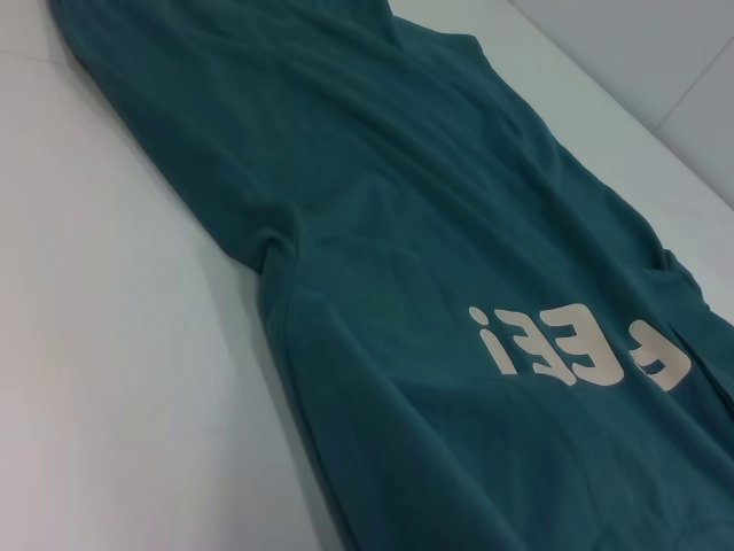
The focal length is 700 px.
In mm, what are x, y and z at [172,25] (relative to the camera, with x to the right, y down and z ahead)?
(-119, -163, 450)

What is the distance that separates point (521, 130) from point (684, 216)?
0.773ft

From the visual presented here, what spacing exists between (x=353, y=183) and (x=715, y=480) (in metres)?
0.254

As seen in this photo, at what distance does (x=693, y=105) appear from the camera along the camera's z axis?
96.2cm

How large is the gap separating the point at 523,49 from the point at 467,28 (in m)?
0.123

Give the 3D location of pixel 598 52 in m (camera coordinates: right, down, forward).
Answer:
(0.363, -0.348, 1.074)

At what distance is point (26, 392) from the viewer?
215mm

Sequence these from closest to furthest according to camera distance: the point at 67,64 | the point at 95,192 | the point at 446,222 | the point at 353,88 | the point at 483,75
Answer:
1. the point at 95,192
2. the point at 67,64
3. the point at 446,222
4. the point at 353,88
5. the point at 483,75

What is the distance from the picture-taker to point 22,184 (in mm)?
284

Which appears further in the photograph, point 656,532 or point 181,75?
point 181,75

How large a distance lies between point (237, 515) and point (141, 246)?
0.410 feet

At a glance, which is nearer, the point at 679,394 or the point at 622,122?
the point at 679,394

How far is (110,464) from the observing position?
0.694 feet

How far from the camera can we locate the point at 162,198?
1.062 feet

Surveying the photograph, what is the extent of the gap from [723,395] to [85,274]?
0.354 m

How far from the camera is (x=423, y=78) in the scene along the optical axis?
621mm

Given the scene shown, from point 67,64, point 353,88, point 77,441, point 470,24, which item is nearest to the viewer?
point 77,441

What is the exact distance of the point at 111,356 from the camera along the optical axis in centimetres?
24.1

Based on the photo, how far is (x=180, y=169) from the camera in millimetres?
337

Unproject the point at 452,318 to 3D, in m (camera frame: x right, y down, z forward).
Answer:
(0.048, 0.020, 0.360)

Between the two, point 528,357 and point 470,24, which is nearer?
point 528,357

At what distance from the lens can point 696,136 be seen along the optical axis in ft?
3.139

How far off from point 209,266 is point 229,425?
84 millimetres
